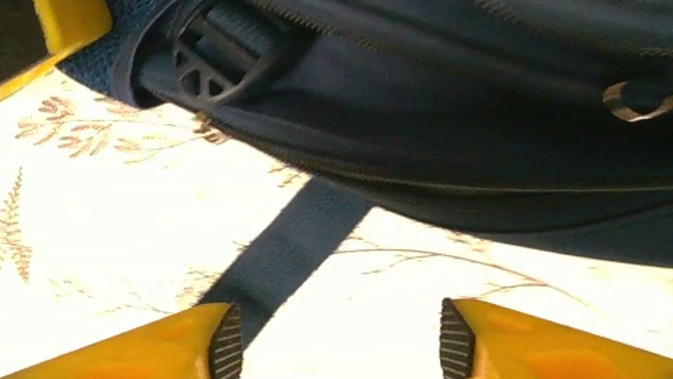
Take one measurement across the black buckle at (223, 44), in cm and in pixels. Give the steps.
Real size ≈ 3.3 cm
Edges: (192, 13), (265, 86)
Apparent size = √((265 - 192)² + (86 - 13)²) = 103 px
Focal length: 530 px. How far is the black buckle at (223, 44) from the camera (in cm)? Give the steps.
Depth = focal length × real size / apparent size = 530 × 3.3 / 103 = 17.0 cm
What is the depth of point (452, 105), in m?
0.153
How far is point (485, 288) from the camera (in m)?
0.181
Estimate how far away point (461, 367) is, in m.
0.081
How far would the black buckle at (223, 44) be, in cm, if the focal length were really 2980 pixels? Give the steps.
Depth = focal length × real size / apparent size = 2980 × 3.3 / 103 = 95.5 cm
